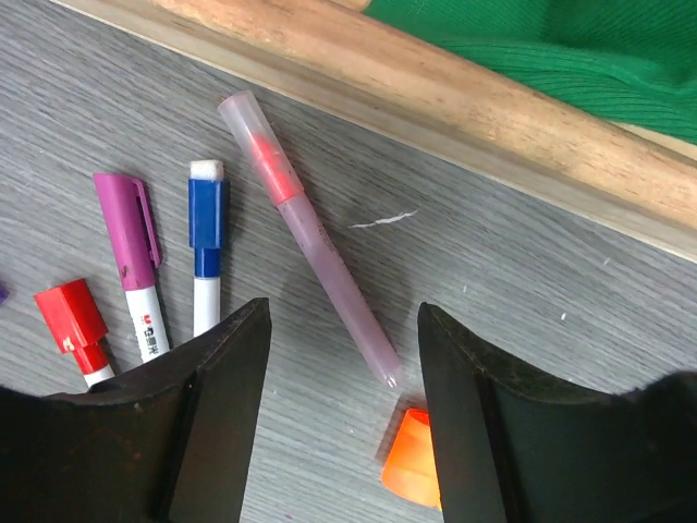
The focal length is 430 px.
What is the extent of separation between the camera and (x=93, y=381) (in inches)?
6.12

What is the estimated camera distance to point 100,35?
14.5 centimetres

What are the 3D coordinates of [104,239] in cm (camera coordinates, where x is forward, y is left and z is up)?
(15.7, 9.1, 0.9)

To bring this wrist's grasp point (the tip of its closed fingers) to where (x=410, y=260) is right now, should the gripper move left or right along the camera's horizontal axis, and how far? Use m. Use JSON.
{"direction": "right", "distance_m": 0.025}

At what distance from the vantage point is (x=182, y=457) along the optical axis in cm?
7.1

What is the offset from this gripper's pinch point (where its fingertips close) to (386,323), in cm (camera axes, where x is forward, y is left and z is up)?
(1.8, -1.7, -0.6)

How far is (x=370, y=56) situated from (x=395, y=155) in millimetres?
57

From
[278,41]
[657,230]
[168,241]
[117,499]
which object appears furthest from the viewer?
[168,241]

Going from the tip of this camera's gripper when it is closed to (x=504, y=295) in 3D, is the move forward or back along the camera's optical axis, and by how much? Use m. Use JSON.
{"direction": "forward", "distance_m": 0.019}

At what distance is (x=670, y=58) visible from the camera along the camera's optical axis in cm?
10.7

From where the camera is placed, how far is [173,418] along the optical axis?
6.7 centimetres

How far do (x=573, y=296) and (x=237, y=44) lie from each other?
5.91 inches

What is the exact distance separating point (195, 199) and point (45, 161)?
5.9 cm

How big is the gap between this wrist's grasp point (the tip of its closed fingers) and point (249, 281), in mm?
39

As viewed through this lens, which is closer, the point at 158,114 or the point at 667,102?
the point at 667,102

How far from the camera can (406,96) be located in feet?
0.344

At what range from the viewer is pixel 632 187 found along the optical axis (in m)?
0.111

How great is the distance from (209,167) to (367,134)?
5.7 cm

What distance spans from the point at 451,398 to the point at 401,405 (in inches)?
2.99

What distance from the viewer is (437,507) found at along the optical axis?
16.6 cm

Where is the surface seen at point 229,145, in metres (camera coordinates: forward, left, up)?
(0.154, 0.043, 0.043)

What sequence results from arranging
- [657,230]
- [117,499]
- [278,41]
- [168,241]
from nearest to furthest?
1. [117,499]
2. [278,41]
3. [657,230]
4. [168,241]

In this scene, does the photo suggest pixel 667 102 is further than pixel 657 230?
No

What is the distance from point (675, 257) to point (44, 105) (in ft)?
0.802

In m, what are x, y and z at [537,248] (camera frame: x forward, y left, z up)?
(0.166, -0.073, 0.006)

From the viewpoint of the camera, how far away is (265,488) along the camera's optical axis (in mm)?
178

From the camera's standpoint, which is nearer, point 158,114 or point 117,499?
point 117,499
